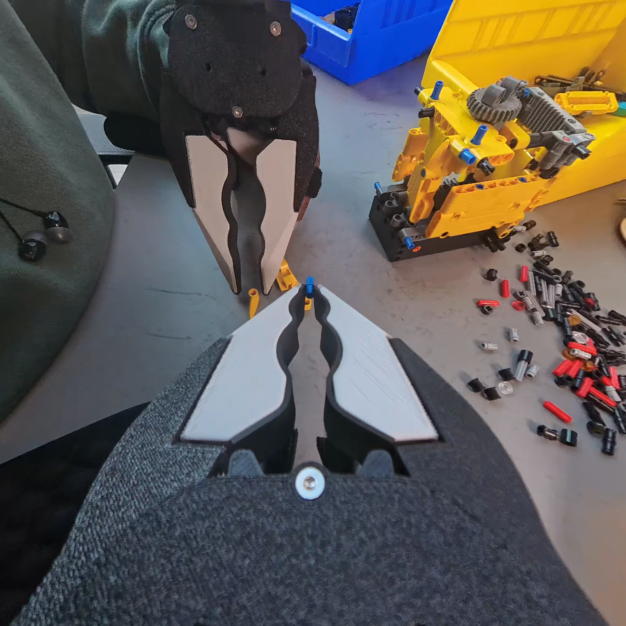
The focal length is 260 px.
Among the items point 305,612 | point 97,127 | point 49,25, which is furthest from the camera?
point 97,127

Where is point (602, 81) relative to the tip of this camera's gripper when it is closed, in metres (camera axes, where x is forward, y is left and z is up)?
(0.211, -0.401, 0.307)

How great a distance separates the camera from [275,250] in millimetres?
184

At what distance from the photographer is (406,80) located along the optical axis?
1.208 ft

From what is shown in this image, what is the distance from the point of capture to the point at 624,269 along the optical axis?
232 millimetres

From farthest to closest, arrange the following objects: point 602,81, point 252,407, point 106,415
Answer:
point 602,81, point 106,415, point 252,407

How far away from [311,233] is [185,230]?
4.50 inches

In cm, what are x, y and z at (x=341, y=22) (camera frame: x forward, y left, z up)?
(41.0, -4.4, 45.4)

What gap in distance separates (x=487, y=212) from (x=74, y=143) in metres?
0.326

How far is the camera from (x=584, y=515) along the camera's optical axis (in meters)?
0.151

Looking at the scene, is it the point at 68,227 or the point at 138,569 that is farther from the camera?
the point at 68,227

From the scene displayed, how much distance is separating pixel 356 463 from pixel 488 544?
126mm

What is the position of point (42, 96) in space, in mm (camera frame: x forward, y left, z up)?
(198, 203, 163)

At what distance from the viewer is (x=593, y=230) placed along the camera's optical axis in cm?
25.2

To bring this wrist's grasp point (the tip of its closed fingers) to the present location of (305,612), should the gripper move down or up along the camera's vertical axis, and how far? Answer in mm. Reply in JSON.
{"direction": "down", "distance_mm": 57}

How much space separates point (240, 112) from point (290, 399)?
0.163 m

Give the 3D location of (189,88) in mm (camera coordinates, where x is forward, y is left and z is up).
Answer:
(147, 69, 125)

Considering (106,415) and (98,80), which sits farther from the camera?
(98,80)

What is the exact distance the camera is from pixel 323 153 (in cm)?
29.2

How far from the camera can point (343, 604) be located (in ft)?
0.125

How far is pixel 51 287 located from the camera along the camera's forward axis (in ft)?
0.573

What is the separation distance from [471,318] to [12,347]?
0.313 meters

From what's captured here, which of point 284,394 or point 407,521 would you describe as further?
point 284,394

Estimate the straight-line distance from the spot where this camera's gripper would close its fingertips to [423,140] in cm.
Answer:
14.6

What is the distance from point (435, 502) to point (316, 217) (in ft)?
0.778

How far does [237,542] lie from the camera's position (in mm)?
44

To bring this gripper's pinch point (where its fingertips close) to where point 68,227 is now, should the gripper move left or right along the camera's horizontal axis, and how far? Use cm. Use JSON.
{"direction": "left", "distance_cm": 17.5}
